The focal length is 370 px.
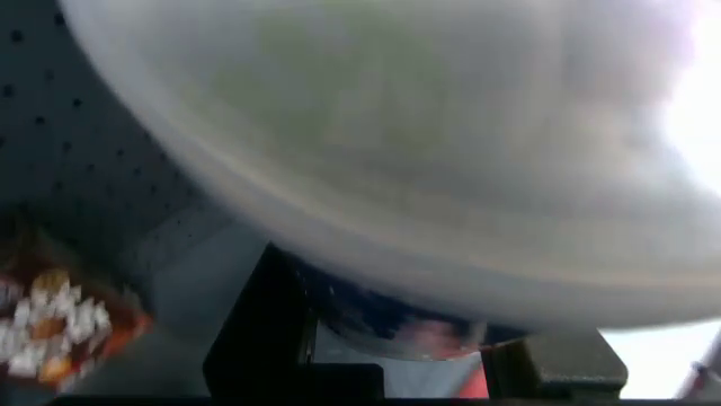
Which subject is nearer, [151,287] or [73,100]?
[73,100]

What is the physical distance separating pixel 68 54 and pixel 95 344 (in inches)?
8.85

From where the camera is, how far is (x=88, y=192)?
0.290 m

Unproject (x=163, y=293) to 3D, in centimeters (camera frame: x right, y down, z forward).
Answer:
(-19.2, 8.2, 36.5)

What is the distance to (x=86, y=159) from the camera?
275mm

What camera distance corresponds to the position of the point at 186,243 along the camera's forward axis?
0.393 meters

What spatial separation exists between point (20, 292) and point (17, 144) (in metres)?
0.094

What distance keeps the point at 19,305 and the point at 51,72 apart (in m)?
0.149

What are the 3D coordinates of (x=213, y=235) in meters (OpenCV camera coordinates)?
(-0.158, 0.027, 0.402)

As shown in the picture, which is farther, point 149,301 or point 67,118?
point 149,301

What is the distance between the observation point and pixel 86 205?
29.4 cm

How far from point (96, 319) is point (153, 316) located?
0.198 ft

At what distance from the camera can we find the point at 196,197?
1.217 feet

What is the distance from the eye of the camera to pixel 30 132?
24.0 cm

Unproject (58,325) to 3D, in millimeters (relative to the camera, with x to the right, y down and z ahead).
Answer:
(-221, 84, 272)

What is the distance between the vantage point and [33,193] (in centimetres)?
26.2

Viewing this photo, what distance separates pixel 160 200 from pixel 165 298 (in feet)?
0.318

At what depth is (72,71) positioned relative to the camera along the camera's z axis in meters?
0.238

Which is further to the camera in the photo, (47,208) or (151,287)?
(151,287)

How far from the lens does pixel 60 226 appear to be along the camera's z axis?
28.8cm

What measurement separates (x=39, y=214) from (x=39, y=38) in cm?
12.7
